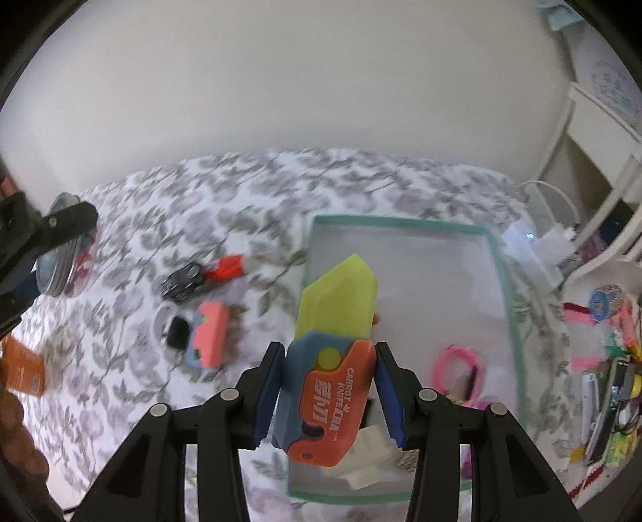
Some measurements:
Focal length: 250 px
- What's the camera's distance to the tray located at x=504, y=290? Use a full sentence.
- Along the camera's viewing axis, the tray located at x=504, y=290 is 232 mm out.
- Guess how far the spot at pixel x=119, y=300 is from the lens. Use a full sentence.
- Along the camera's viewing axis, the spot at pixel x=119, y=300 is 274 mm out.
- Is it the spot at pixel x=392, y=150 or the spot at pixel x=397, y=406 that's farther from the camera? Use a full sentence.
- Of the spot at pixel x=392, y=150 and the spot at pixel x=397, y=406, the one sitting further away is the spot at pixel x=392, y=150.
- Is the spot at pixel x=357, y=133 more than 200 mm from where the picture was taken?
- Yes
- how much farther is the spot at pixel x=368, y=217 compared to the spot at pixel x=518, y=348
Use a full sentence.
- The range offset of the spot at pixel x=368, y=217 beyond the spot at pixel x=518, y=348 is 86 mm.
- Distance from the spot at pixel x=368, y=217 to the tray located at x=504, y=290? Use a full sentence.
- The 3D distance between the tray located at x=504, y=290 and the spot at pixel x=368, y=217 comes to 186 mm.
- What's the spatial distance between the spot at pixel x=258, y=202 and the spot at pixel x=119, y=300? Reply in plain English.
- Straight-line distance, the spot at pixel x=258, y=202 to the spot at pixel x=119, y=300: 262 mm.
